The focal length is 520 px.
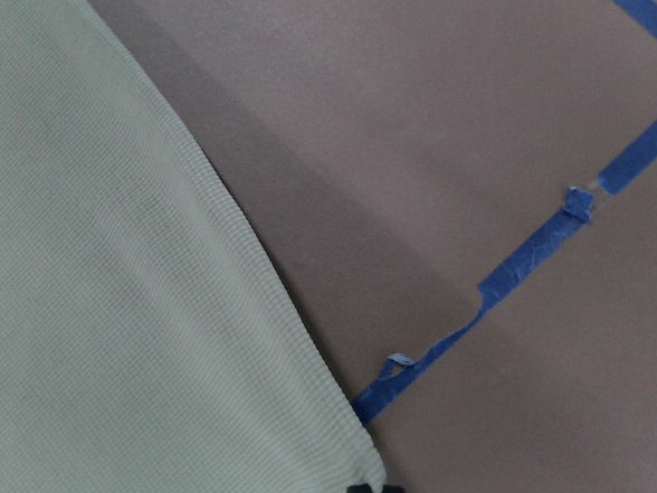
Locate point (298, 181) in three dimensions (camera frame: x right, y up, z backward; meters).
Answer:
(-0.012, 0.027, -0.212)

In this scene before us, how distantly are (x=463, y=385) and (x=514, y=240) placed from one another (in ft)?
0.190

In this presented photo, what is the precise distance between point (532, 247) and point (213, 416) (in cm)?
13.7

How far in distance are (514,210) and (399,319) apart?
0.061m

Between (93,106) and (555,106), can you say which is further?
(93,106)

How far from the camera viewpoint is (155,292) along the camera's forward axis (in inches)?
8.35

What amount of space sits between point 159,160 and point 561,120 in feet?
0.533

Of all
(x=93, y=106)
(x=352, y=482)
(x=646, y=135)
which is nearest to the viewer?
(x=352, y=482)

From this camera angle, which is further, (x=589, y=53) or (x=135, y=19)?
(x=135, y=19)

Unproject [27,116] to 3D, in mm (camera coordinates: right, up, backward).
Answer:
(-135, 58, -232)

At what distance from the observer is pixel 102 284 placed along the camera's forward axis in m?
0.219

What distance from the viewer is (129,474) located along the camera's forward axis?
0.206 metres

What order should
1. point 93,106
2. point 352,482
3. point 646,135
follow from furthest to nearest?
point 93,106 → point 646,135 → point 352,482

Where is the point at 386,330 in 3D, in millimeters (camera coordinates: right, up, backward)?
(22, -33, -201)

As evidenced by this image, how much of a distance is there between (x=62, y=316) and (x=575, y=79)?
0.748 ft

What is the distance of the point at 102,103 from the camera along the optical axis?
22.9 cm

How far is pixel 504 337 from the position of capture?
0.194 meters

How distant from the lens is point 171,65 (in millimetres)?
225

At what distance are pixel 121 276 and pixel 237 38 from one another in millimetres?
113

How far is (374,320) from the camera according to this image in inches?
7.96

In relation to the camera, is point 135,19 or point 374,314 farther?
point 135,19

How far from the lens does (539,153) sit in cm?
19.7

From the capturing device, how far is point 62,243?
0.729ft
